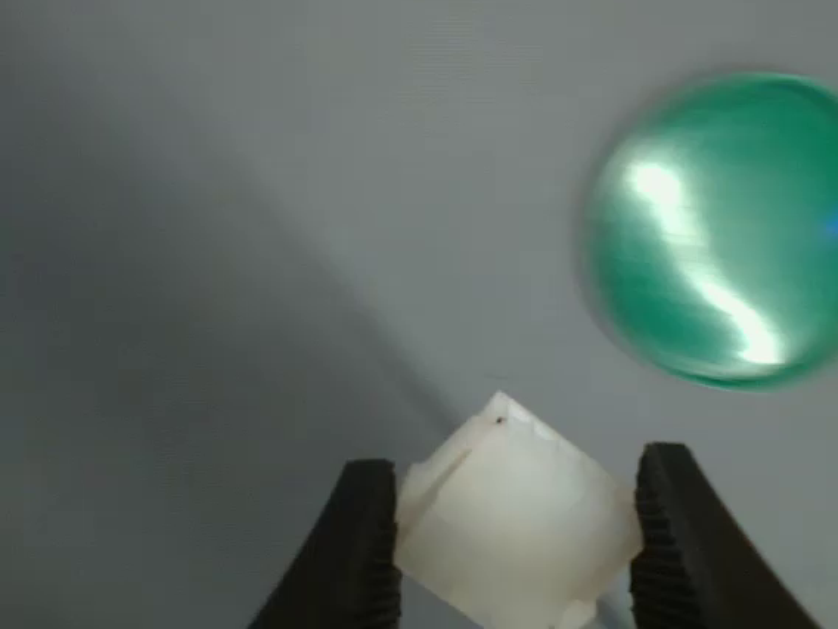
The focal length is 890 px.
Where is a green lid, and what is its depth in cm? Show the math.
Pixel: (739, 211)
Endpoints: (669, 370), (813, 83)
Span in the image = sqrt((813 - 669)^2 + (370 - 83)^2) = 321 px
Actual span ≈ 9.0 cm
Depth = focal length * actual span / span in the image = 890 * 9.0 / 321 = 25.0 cm
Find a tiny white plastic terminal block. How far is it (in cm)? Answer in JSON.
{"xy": [517, 532], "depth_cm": 11.6}
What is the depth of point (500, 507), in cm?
11.6
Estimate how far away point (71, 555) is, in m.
0.24
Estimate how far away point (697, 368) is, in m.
0.26
